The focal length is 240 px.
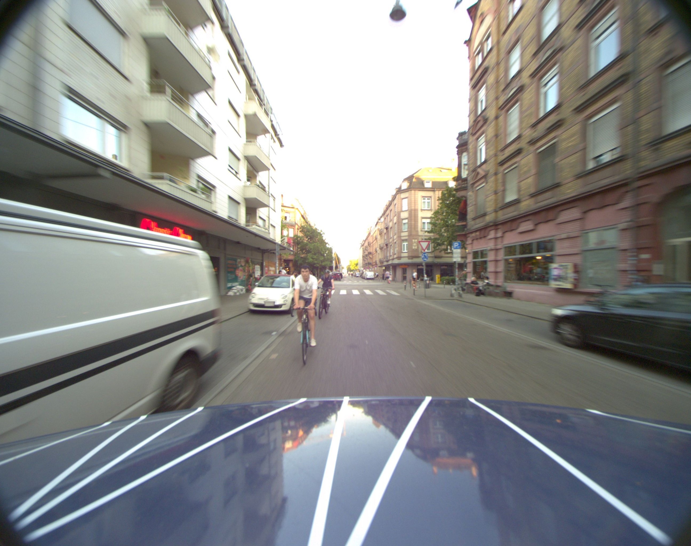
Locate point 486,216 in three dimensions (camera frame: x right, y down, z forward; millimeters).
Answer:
(9039, -3810, 15763)

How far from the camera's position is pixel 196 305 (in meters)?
2.98

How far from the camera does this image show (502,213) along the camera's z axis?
46.7ft

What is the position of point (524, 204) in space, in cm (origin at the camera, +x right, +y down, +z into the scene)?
(916, -365, 1252)

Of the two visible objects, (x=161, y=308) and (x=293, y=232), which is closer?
(x=161, y=308)

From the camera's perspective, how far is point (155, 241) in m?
8.91

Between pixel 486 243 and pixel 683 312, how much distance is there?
43.8 feet

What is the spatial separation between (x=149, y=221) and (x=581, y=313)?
1264 cm

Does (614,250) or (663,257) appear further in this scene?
(614,250)

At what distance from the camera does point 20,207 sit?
17.1 ft

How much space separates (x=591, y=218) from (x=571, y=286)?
2.63 metres

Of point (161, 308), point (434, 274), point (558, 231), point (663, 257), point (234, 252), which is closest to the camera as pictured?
point (161, 308)

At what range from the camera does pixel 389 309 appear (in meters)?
11.2

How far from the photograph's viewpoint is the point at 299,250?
52255mm

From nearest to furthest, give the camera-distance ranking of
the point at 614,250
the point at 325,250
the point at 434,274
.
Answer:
the point at 614,250 → the point at 434,274 → the point at 325,250

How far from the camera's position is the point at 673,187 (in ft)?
22.2

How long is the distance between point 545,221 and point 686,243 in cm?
468

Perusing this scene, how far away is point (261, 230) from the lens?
55.8ft

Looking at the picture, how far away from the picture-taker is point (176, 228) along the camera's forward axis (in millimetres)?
10169

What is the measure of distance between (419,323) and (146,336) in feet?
24.1

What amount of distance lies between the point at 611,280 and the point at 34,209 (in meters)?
16.7

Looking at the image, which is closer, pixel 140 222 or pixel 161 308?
pixel 161 308

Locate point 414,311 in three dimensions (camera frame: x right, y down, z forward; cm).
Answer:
(302, 159, 1077)
